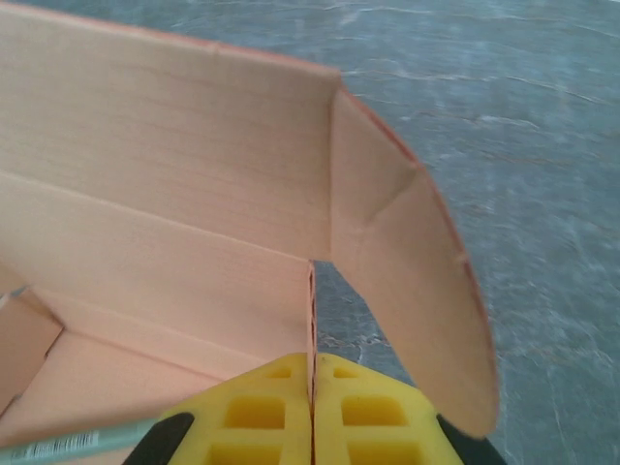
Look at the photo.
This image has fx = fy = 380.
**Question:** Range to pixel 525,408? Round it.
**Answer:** I'd say 18 cm.

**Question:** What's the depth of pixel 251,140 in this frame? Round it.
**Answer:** Pixel 251,140 sits about 6 cm away.

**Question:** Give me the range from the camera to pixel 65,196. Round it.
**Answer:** I'd say 10 cm.

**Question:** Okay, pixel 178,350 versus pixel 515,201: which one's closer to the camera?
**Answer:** Pixel 178,350 is closest.

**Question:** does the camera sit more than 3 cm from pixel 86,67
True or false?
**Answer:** True.

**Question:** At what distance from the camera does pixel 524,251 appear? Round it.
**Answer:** Approximately 21 cm.

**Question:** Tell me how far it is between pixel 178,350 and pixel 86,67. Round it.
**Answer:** I'd say 14 cm.

